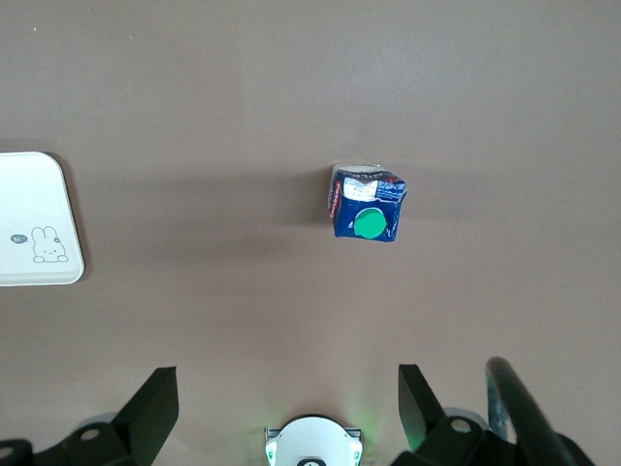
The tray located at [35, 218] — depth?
Roughly 23.8 in from the viewpoint.
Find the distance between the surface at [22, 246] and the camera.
24.4 in, roughly.
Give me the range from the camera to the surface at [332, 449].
26.4 in, roughly.
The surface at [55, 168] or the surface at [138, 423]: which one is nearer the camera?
The closer one is the surface at [138, 423].
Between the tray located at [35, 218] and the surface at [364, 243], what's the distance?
That's roughly 21.1 in.
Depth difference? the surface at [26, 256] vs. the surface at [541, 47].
The surface at [26, 256] is 4.1 in farther back.
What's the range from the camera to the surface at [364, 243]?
Roughly 24.2 in.
